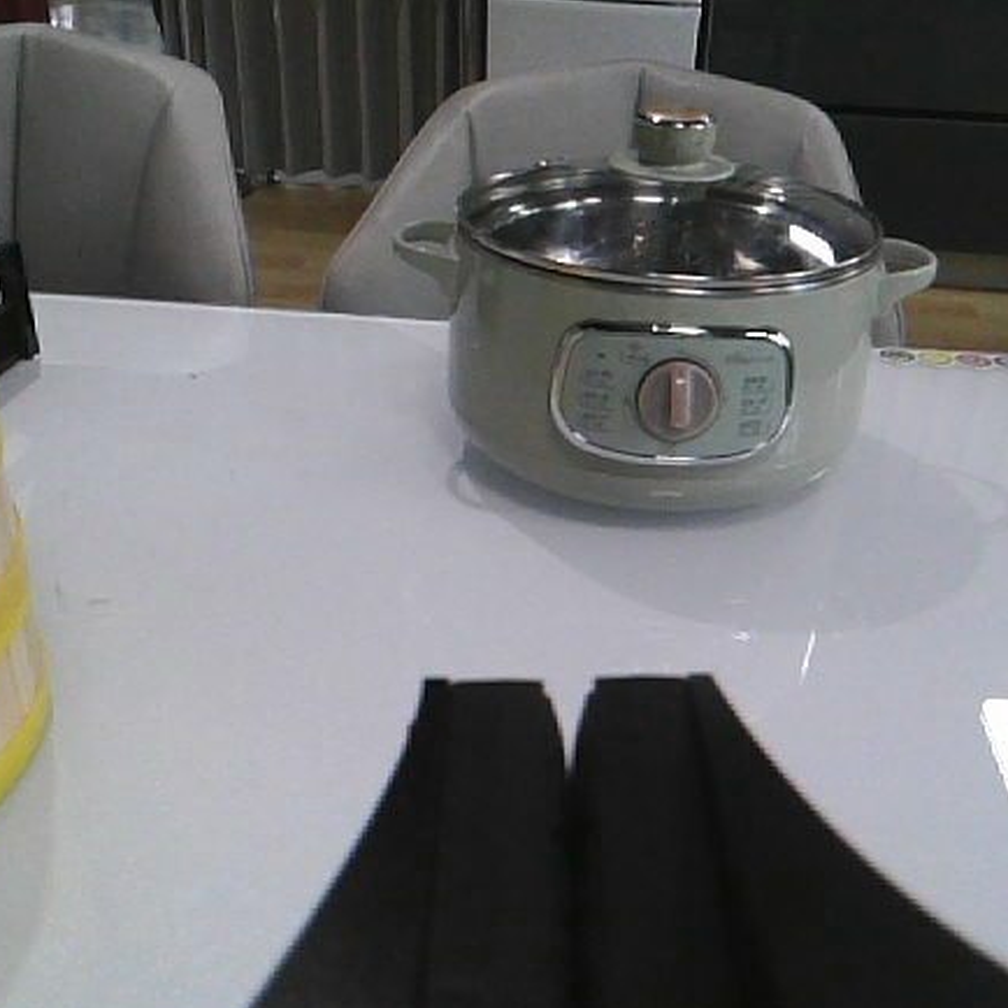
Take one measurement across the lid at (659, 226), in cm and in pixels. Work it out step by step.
Actual span ≈ 23.2 cm
Opposite edges: (458, 222), (878, 231)
Apparent span = √((878 − 458)² + (231 − 222)²) = 420 px
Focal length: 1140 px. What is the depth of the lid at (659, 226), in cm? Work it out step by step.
Distance from the camera = focal length × actual span / apparent span = 1140 × 23.2 / 420 = 63.0 cm
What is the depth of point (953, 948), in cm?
7.6
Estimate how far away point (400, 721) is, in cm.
47.2
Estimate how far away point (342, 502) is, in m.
0.628
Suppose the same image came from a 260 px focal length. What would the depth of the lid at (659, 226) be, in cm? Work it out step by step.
Distance from the camera = focal length × actual span / apparent span = 260 × 23.2 / 420 = 14.4 cm
